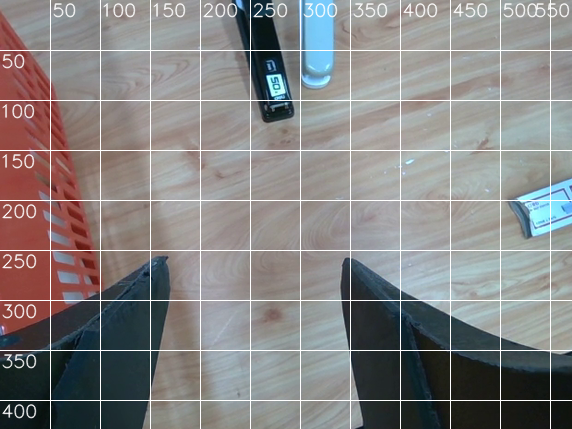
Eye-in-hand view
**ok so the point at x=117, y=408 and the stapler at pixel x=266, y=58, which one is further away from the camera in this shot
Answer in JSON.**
{"estimate": "stapler at pixel x=266, y=58"}

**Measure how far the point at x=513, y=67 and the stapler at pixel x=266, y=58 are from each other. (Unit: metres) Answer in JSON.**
{"estimate_m": 0.256}

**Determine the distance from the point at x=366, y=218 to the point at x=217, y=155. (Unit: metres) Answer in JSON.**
{"estimate_m": 0.156}

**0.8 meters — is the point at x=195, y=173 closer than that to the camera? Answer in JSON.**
{"estimate": true}

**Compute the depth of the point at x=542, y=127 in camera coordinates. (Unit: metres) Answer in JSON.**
{"estimate_m": 0.412}

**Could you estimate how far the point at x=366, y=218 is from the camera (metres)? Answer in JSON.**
{"estimate_m": 0.385}

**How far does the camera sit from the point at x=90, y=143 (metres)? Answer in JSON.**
{"estimate_m": 0.383}

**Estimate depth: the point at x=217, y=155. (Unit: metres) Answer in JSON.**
{"estimate_m": 0.389}

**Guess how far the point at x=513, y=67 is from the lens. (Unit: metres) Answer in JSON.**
{"estimate_m": 0.422}

